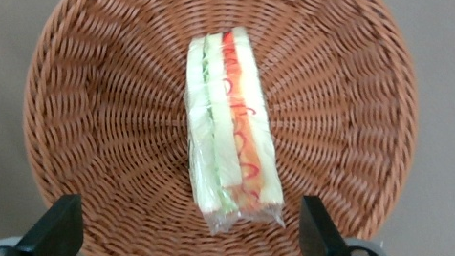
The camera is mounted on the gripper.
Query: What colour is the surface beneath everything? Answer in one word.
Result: Grey
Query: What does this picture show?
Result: A wrapped sandwich lies in a round brown wicker basket on a grey surface, with dark gripper fingers at the bottom edge.
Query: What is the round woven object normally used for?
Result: Holding or carrying things
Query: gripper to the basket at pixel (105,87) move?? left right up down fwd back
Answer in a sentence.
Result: You'd move 8.6 centimetres to the left, 2.2 centimetres up and 15.8 centimetres forward.
